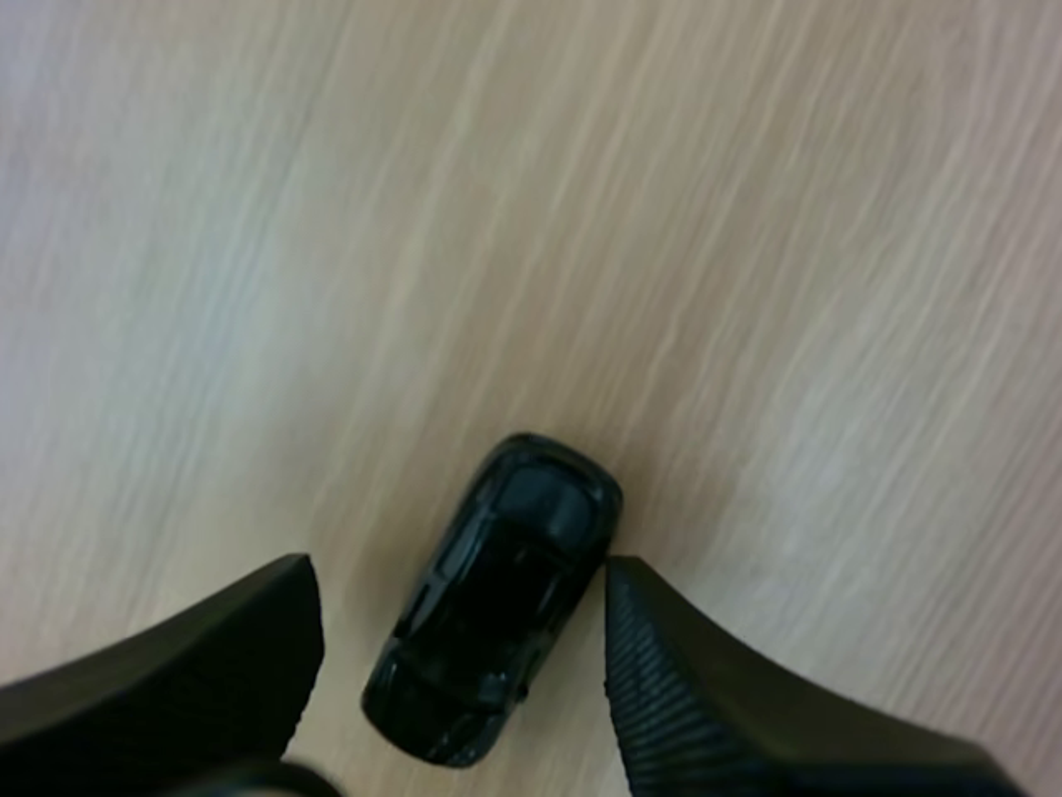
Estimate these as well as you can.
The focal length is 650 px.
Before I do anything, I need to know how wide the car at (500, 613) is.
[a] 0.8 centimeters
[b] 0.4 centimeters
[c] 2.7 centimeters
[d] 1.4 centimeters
[c] 2.7 centimeters

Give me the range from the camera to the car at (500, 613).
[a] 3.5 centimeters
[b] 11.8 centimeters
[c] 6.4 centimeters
[b] 11.8 centimeters

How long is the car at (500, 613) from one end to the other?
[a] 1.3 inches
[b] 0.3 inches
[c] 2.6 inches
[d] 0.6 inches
[c] 2.6 inches

